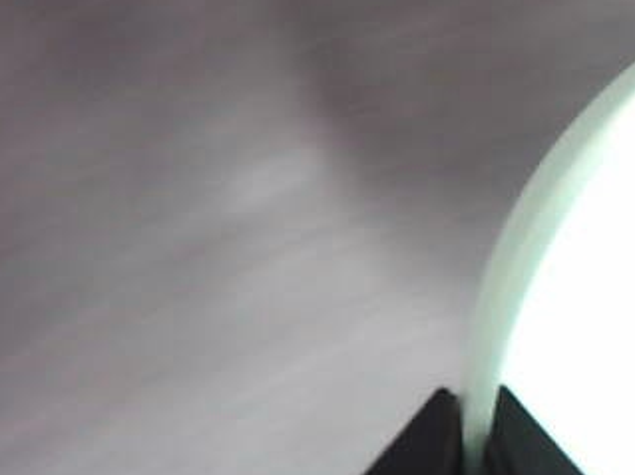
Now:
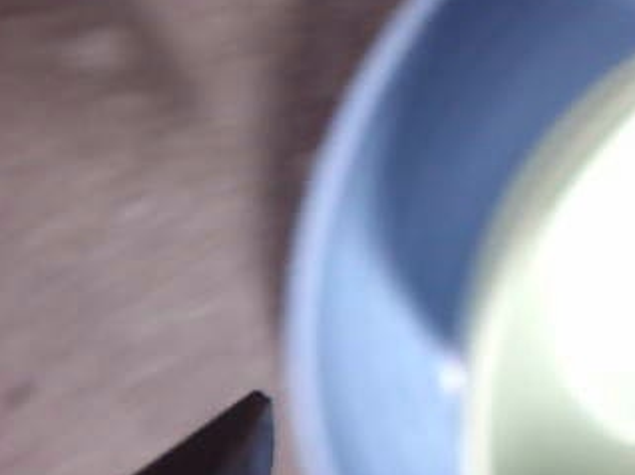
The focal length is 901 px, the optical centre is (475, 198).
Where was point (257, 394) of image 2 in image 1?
on the gripper
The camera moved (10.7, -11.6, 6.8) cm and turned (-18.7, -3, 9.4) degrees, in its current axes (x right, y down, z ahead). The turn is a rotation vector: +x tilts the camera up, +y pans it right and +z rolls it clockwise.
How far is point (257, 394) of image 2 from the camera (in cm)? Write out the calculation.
Match in image 1: it moves with the camera, so can't triangulate
Depth by eye ≈ 12.2 cm
